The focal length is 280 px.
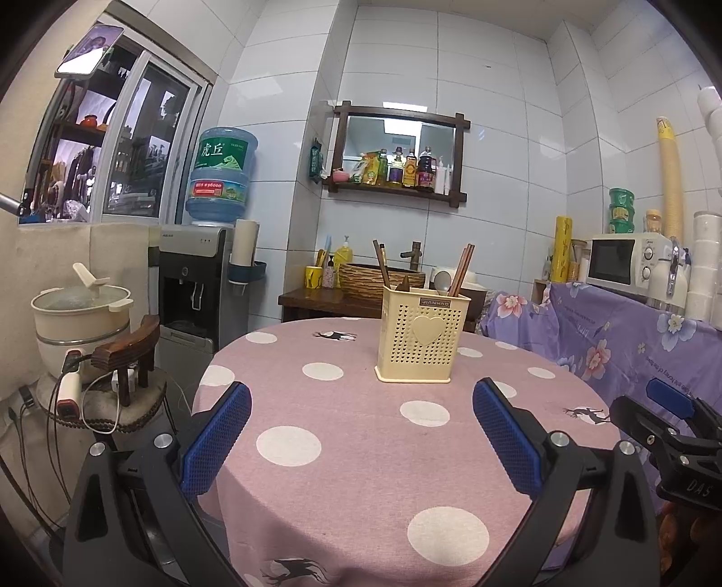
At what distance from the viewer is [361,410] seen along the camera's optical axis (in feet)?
1.163

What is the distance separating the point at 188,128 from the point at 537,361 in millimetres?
1576

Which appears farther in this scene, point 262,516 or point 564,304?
point 564,304

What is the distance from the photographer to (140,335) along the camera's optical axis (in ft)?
1.342

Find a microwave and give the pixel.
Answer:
(625, 264)

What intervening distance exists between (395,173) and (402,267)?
1.635 feet

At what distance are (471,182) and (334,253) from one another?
0.870 m

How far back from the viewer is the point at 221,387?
348mm

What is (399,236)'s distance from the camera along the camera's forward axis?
1446 mm

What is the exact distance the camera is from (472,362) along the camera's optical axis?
22.60 inches

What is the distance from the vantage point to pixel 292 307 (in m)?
1.166

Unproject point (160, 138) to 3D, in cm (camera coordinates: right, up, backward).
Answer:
(-86.9, 70.9, -79.5)

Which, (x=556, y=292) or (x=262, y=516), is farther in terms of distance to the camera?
(x=556, y=292)

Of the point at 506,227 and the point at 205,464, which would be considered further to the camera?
the point at 506,227

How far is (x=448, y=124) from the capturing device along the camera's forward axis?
1.275 meters

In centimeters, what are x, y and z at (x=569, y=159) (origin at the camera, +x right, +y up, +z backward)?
(129.2, 89.1, -118.3)

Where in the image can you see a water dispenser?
(199, 280)

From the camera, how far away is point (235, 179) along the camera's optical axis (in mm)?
912

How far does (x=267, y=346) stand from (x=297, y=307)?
57.7cm
